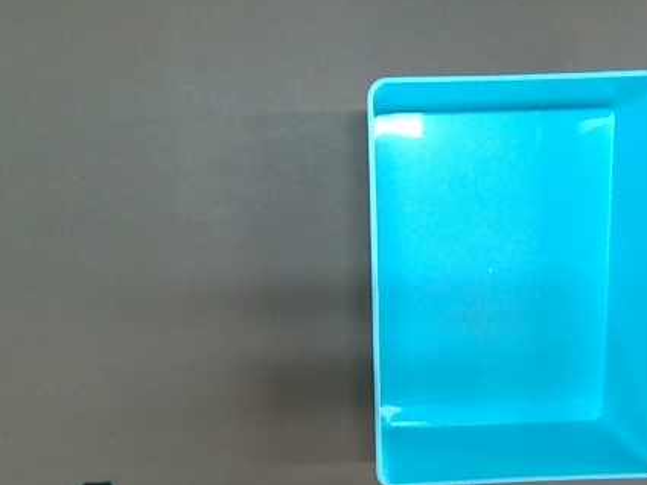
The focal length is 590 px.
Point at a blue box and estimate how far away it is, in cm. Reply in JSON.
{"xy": [527, 278], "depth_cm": 55.0}
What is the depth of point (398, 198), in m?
0.538
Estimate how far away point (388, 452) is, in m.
0.524
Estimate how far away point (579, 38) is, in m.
0.519
